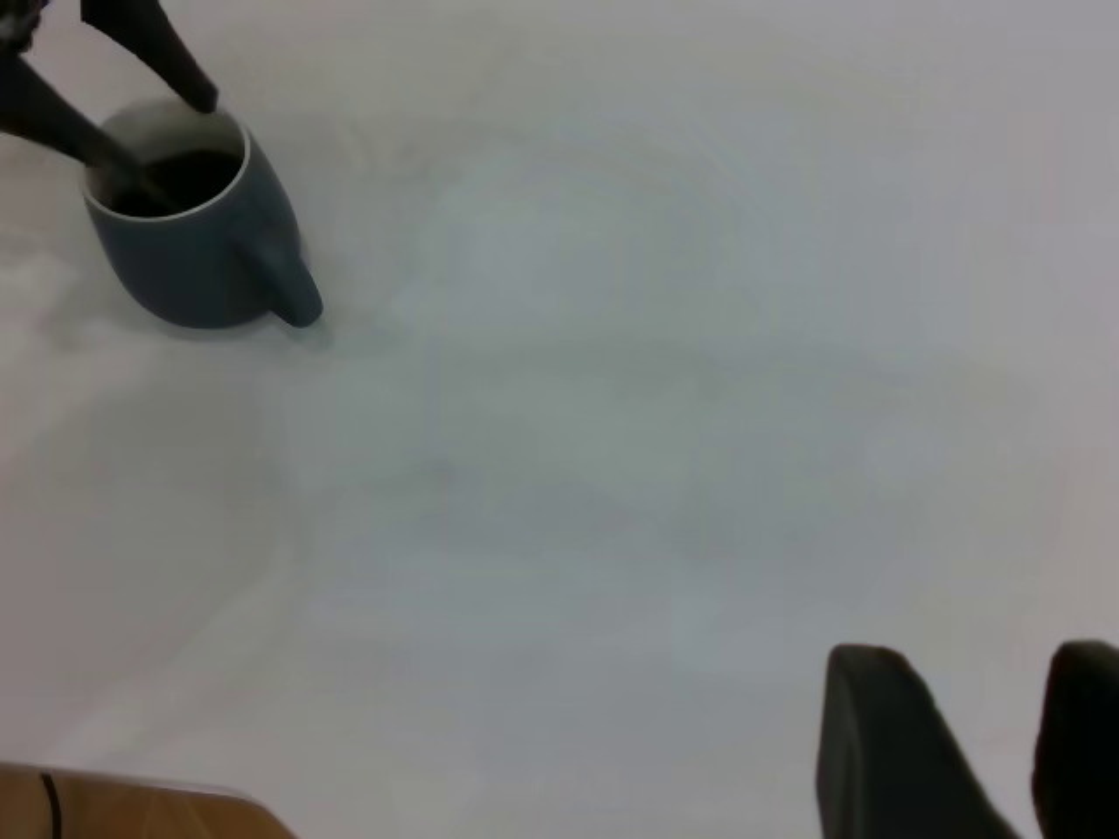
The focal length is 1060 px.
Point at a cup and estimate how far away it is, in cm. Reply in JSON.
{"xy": [207, 257], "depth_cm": 52.7}
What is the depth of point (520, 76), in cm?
65.4
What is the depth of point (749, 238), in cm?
59.7
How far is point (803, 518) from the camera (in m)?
0.52
